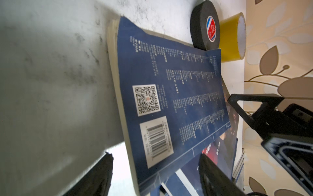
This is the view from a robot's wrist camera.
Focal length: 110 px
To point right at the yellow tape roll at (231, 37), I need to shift 15.3 cm to the right and 9.0 cm up.
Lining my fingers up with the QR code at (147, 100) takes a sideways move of 0.8 cm to the left.
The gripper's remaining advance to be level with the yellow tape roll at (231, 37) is 18.4 cm.
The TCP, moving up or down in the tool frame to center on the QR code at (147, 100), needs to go 4.1 cm up.
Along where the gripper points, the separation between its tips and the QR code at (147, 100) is 2.5 cm.
